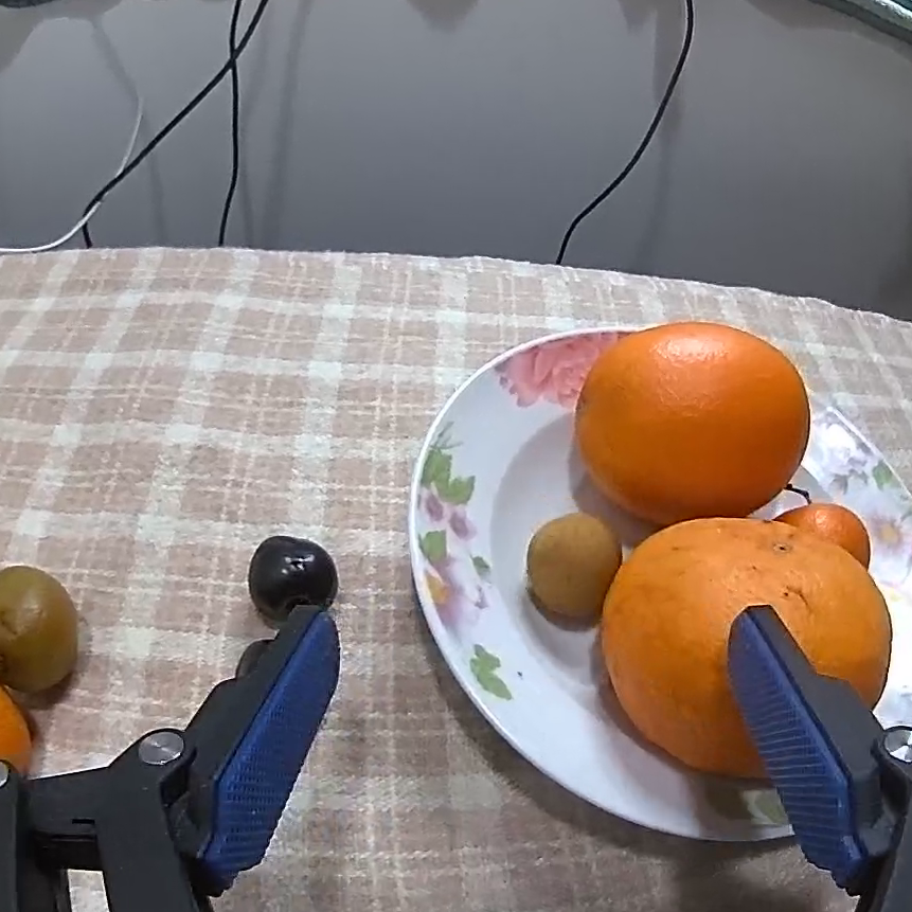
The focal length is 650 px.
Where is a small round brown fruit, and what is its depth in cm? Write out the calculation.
Location: (573, 564)
Edges: (549, 610), (592, 515)
Span in the image = √((592 - 549)² + (610 - 515)²) = 104 px
Physical span ≈ 2.9 cm
Distance = focal length × physical span / span in the image = 650 × 2.9 / 104 = 18.1 cm
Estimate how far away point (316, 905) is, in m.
0.120
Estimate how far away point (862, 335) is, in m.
0.353
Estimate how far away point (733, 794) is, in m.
0.137
